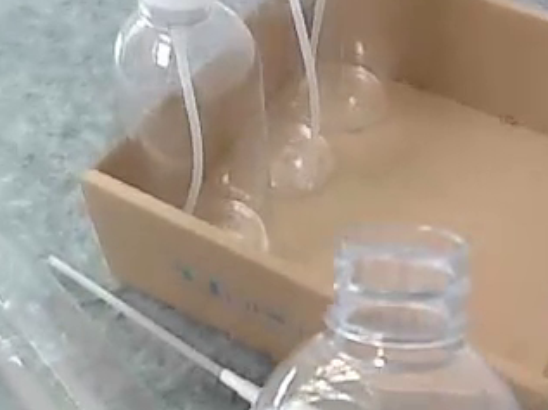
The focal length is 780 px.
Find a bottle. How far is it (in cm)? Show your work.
Position in the image: (192, 113)
Opposite edges: (117, 75), (260, 64)
Size in pixels = sqrt((260 - 117)^2 + (75 - 64)^2) = 143 px
Real size ≈ 4.3 cm
Distance from the camera = focal length * real size / size in pixels = 780 * 4.3 / 143 = 23.5 cm
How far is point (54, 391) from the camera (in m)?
0.24
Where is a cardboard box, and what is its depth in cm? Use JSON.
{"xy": [526, 135], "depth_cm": 31.8}
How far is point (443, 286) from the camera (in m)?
0.12
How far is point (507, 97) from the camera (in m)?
0.32
